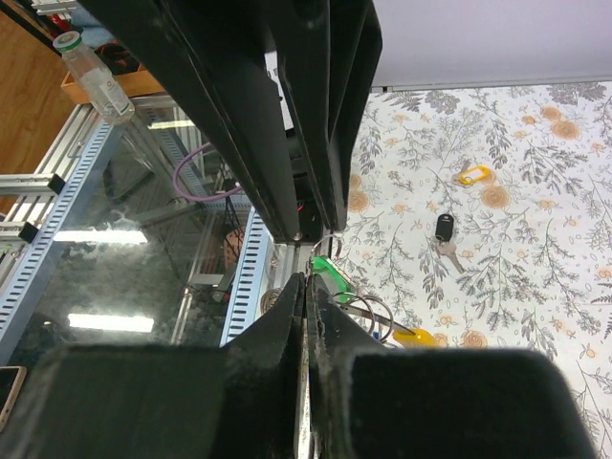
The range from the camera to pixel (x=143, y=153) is 71 cm.
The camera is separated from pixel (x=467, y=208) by 54 cm.
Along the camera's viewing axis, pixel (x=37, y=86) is 183 cm out.
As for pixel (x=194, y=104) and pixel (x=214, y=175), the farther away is pixel (x=214, y=175).
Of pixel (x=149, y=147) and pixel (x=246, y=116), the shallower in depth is pixel (x=246, y=116).
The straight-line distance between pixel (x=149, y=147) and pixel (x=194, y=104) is 68 cm.
